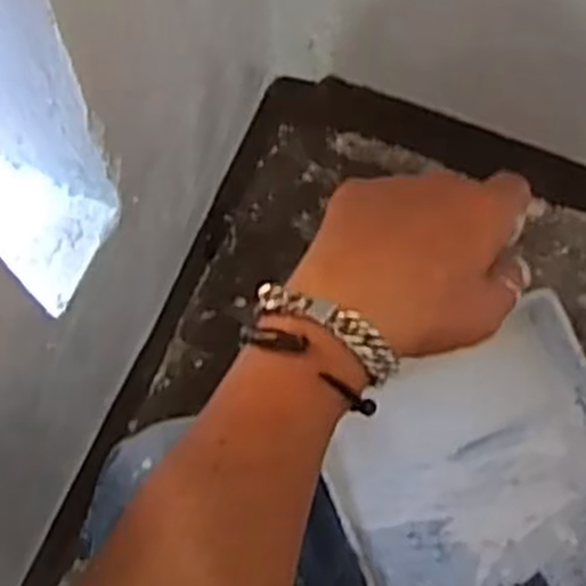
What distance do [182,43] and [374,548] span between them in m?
0.525

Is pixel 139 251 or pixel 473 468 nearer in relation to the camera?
pixel 139 251

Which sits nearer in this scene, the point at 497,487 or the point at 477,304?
the point at 477,304

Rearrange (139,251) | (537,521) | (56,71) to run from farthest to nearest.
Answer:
(537,521) > (139,251) > (56,71)

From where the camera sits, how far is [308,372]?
0.364 metres

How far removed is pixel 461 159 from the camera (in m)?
1.046

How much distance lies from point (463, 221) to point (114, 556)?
209mm

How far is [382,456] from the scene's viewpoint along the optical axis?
0.925m

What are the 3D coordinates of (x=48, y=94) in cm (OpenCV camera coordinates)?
(-13.9, -11.3, 49.8)

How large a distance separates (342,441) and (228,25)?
43.4 cm

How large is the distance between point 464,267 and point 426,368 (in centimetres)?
57.1

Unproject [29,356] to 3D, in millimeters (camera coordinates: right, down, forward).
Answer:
(-173, 41, 581)

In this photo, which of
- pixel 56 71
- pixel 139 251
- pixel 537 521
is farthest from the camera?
pixel 537 521

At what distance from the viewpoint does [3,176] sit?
2.133ft

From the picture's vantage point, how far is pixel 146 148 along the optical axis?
0.634 meters

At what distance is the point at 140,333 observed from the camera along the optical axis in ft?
2.813

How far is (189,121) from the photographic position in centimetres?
73.0

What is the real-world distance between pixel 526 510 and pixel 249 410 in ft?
2.044

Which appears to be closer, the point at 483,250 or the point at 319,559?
the point at 483,250

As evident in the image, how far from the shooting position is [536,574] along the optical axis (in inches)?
35.31

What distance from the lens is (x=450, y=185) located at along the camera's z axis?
0.416m

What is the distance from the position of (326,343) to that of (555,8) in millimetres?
519

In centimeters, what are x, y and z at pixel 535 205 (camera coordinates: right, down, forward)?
(27.8, -10.2, 105.3)
